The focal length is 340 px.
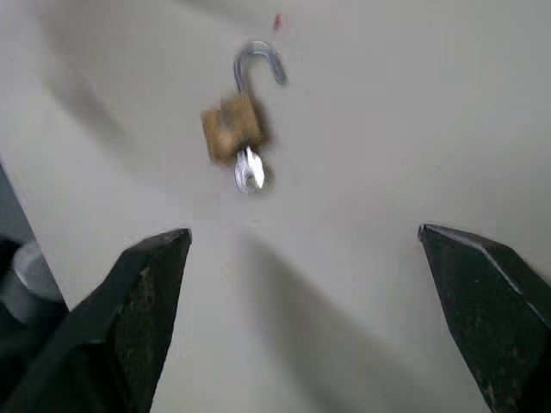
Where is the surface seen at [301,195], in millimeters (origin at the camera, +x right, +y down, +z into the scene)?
(11, -4, 132)

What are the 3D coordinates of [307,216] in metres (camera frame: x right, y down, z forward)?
(0.013, 0.004, 0.129)

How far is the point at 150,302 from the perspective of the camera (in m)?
0.070

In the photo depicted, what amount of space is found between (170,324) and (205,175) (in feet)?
0.272

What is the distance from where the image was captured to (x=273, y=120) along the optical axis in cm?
14.5

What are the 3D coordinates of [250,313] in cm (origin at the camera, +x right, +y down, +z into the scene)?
(-0.9, 4.0, 12.7)

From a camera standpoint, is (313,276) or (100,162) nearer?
(313,276)

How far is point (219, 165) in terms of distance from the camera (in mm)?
150

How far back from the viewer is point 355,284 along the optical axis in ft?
0.376

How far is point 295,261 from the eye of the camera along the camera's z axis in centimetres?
12.6

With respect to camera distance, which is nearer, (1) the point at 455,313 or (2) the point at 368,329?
(1) the point at 455,313

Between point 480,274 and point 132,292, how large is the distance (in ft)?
0.232

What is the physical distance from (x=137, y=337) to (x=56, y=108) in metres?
0.219

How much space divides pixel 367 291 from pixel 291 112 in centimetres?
7.7

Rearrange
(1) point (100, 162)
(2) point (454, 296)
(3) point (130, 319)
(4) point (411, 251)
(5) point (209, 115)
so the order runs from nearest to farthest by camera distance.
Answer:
(3) point (130, 319)
(2) point (454, 296)
(4) point (411, 251)
(5) point (209, 115)
(1) point (100, 162)

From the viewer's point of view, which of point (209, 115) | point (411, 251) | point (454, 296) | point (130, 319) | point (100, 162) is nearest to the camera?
point (130, 319)

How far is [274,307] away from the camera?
4.92 inches

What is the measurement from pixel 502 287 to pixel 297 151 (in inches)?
3.47

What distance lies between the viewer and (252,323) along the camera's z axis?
0.414 feet

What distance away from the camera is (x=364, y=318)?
0.110m

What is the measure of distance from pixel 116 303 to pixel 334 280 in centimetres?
7.6

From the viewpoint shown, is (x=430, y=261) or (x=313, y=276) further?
(x=313, y=276)

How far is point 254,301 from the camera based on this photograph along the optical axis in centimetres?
12.8
